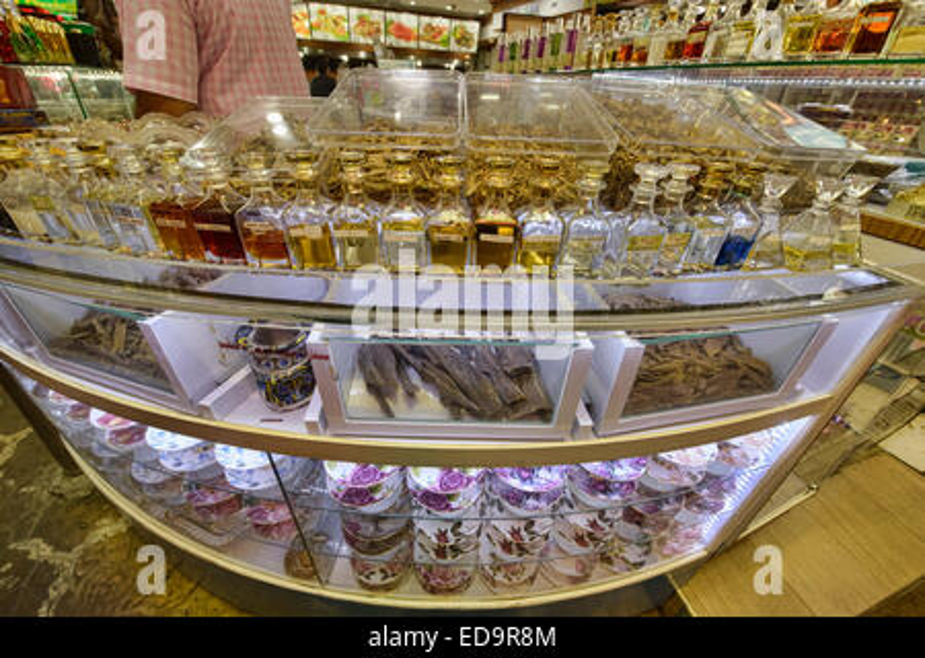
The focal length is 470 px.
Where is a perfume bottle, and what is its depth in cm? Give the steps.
Location: (451, 218)
Edges: (449, 157), (453, 270)
Span in pixels = sqrt((453 - 449)^2 + (270 - 157)^2) = 113 px
True span ≈ 14.3 cm
Distance = focal length * true span / span in pixels = 470 * 14.3 / 113 = 59.5 cm
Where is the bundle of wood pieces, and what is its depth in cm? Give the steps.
Location: (459, 379)
Edges: (358, 364), (545, 391)
Span in pixels = sqrt((545 - 358)^2 + (391 - 364)^2) = 189 px
True span ≈ 25.2 cm
Distance = focal length * true span / span in pixels = 470 * 25.2 / 189 = 62.7 cm
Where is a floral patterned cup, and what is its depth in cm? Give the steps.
Location: (362, 484)
Edges: (327, 480), (399, 488)
Span in pixels = sqrt((399 - 327)^2 + (488 - 480)^2) = 72 px
True span ≈ 11.3 cm
Distance = focal length * true span / span in pixels = 470 * 11.3 / 72 = 73.8 cm
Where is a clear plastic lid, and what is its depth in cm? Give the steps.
Location: (714, 122)
Edges: (595, 97), (864, 151)
Span in pixels = sqrt((864 - 595)^2 + (151 - 97)^2) = 274 px
True span ≈ 47.7 cm
Distance = focal length * true span / span in pixels = 470 * 47.7 / 274 = 81.8 cm
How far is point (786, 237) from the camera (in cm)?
66.6
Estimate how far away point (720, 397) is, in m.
0.652
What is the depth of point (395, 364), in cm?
63.4
